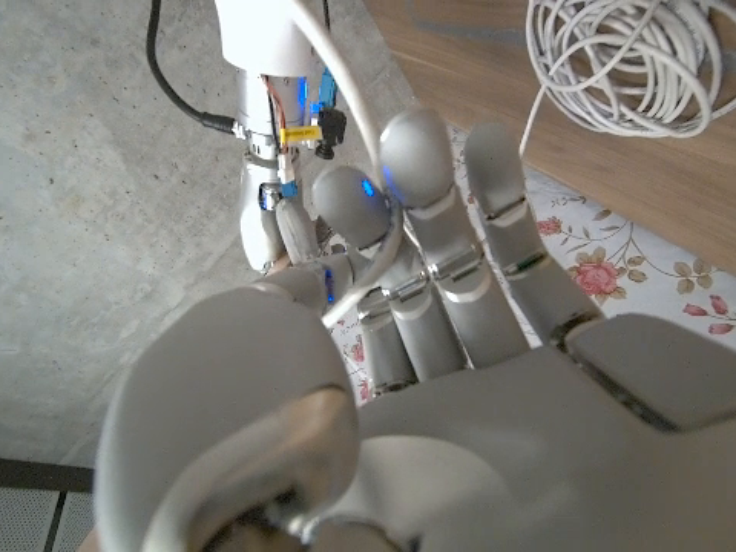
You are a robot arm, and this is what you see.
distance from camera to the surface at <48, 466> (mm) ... 1038
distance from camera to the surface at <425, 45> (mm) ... 596
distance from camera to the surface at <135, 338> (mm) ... 949
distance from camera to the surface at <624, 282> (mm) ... 462
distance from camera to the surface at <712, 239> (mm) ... 331
